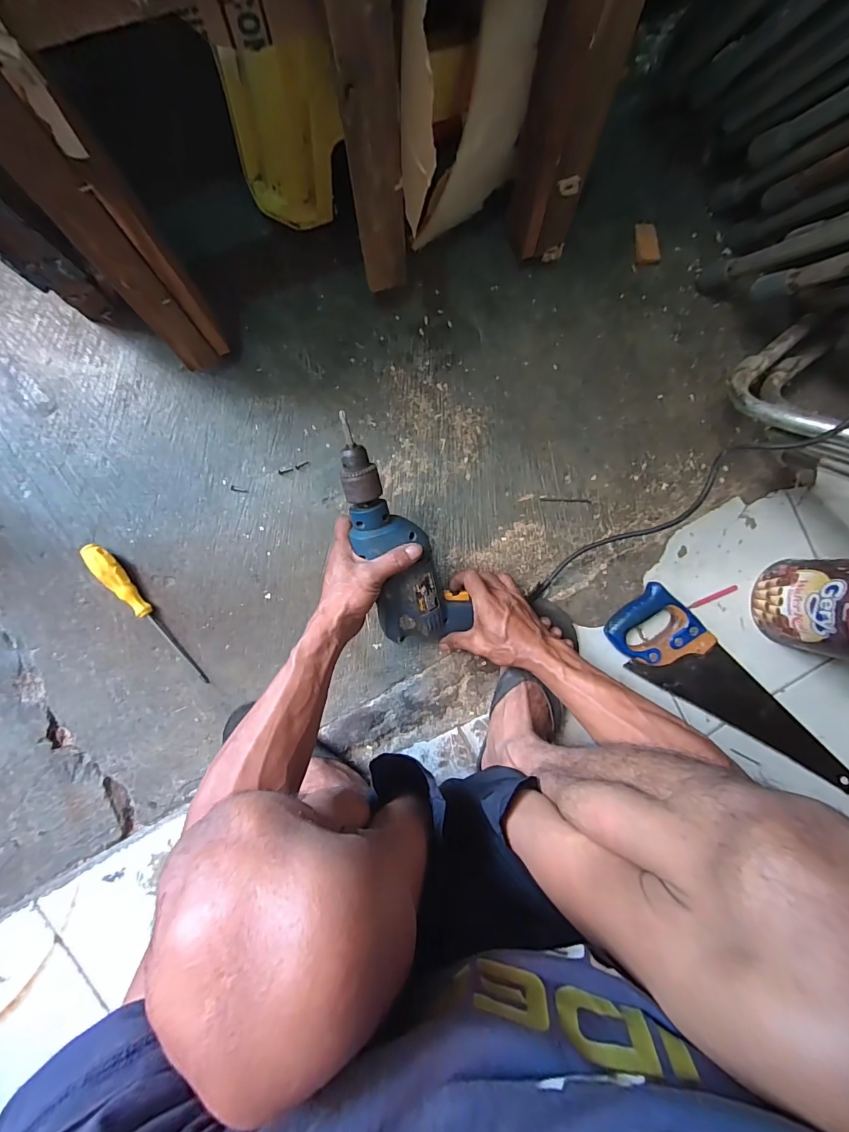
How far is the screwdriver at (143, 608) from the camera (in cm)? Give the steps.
Edges: (80, 549), (208, 678)
Physical span across the line of sight ≈ 23.5 cm
Span in the image = √((208 - 80)² + (678 - 549)²) = 182 px
Focal length ≈ 430 px
Distance = focal length · physical span / span in the image = 430 · 23.5 / 182 = 55.5 cm
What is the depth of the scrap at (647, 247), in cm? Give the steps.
Edges: (645, 223), (648, 265)
Physical span across the line of sight ≈ 5.9 cm
Span in the image = √((648 - 645)² + (265 - 223)²) = 42 px
Distance = focal length · physical span / span in the image = 430 · 5.9 / 42 = 60.4 cm
